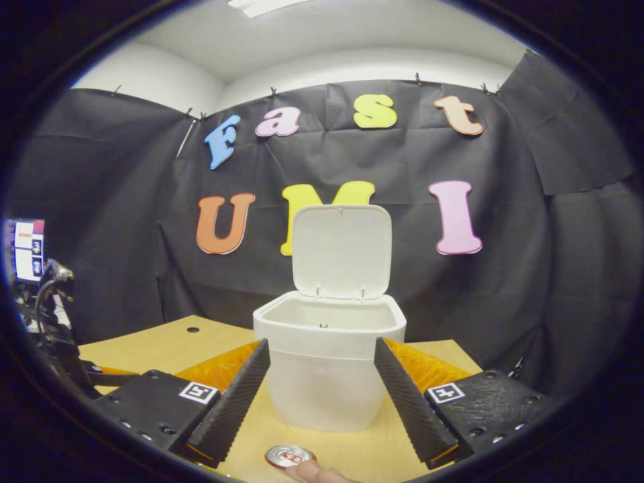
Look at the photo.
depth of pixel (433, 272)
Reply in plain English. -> The range from the camera to pixel (433, 272) is 636 millimeters.
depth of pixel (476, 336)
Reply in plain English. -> The range from the camera to pixel (476, 336) is 567 millimeters.
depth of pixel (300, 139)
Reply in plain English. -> The range from the camera to pixel (300, 139) is 863 millimeters.
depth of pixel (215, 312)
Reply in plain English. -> The range from the camera to pixel (215, 312) is 823 millimeters.
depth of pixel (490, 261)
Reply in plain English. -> The range from the camera to pixel (490, 261) is 572 millimeters.
